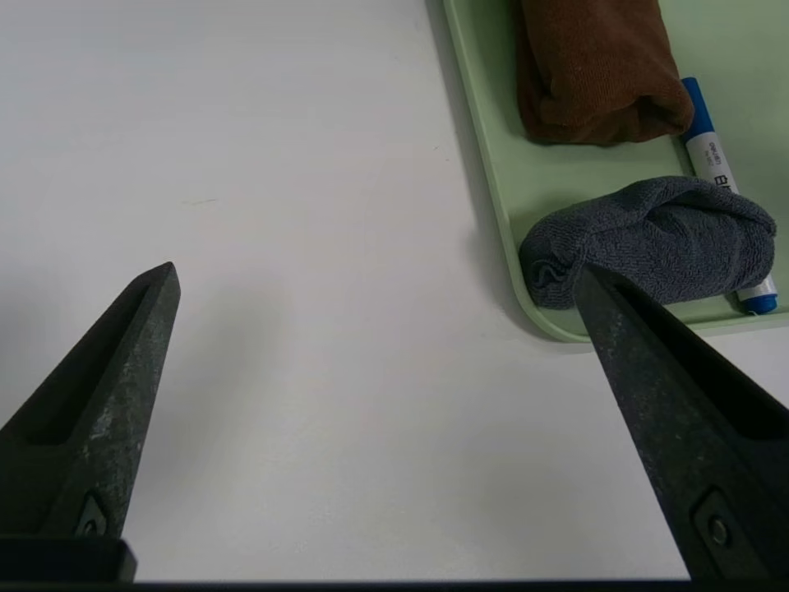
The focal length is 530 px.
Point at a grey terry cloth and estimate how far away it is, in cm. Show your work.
Location: (671, 231)
Edges: (520, 259), (775, 225)
Apparent size = sqrt((775 - 520)^2 + (259 - 225)^2) = 257 px
Real size ≈ 12.4 cm
Depth = focal length * real size / apparent size = 530 * 12.4 / 257 = 25.6 cm
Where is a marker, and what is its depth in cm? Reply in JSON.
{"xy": [759, 297], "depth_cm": 28.1}
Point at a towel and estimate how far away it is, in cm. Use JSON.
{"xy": [602, 95], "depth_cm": 26.1}
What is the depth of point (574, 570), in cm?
24.1
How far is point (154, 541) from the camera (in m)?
0.217
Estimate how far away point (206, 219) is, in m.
0.260
